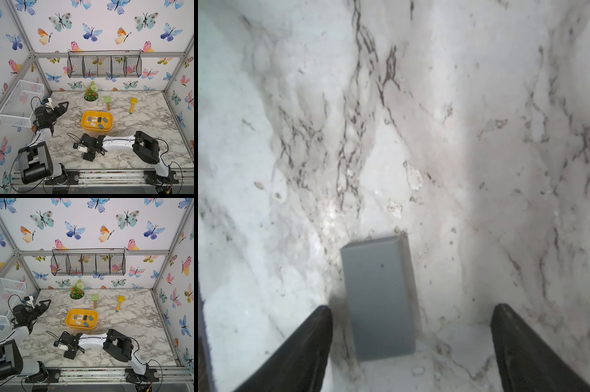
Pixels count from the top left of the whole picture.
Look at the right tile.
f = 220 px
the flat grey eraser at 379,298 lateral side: Left.
